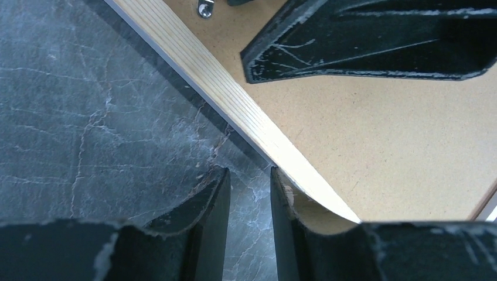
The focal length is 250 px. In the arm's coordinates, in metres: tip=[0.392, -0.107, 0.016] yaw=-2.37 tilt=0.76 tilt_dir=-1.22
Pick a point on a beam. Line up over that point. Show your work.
Beam: pixel (147, 14)
Where the gripper would land: (244, 168)
Error right in the picture: about -0.049 m
Error up in the picture: about 0.080 m
Picture right, in the arm's axes = (cos(yaw), sin(yaw)) = (cos(-2.37), sin(-2.37)) = (-0.717, -0.697)
Picture up, in the arm's axes = (-sin(yaw), cos(yaw)) = (0.697, -0.717)
Move = error right * picture right + error up * picture up = -0.049 * (-0.717, -0.697) + 0.080 * (0.697, -0.717) = (0.091, -0.023) m
Target = tip + move = (0.392, -0.107) + (0.091, -0.023) = (0.483, -0.130) m
Length of the move = sqrt(0.091^2 + (-0.023)^2) = 0.094 m
Already lined up (within 0.02 m)? 0.094 >= 0.02, so no
